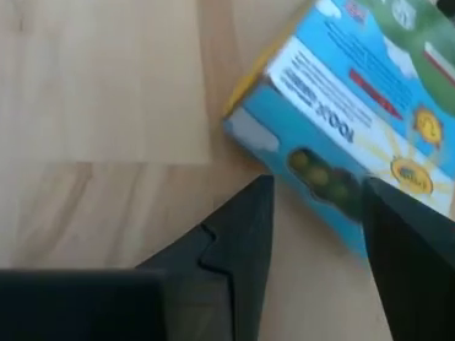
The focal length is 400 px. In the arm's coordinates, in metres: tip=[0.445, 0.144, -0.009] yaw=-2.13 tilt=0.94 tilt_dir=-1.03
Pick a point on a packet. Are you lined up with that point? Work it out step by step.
Packet: at (353, 108)
Going straight down, the gripper lands at: (327, 190)
Gap right in the image ≈ 0.000 m
Gap up in the image ≈ 0.019 m
Image right, in the arm's axes = (cos(yaw), sin(yaw)) = (cos(-2.13), sin(-2.13)) = (-0.531, -0.848)
Image up, in the arm's axes = (-sin(yaw), cos(yaw)) = (0.848, -0.531)
Move = gap right × image right + gap up × image up = 0.000 × (-0.531, -0.848) + 0.019 × (0.848, -0.531) = (0.016, -0.010) m
Target = tip + move = (0.445, 0.144) + (0.016, -0.010) = (0.461, 0.134) m
Distance to move = √(0.016² + (-0.010)²) = 0.019 m
Lined up (within 0.02 m)? 0.019 < 0.02, so yes
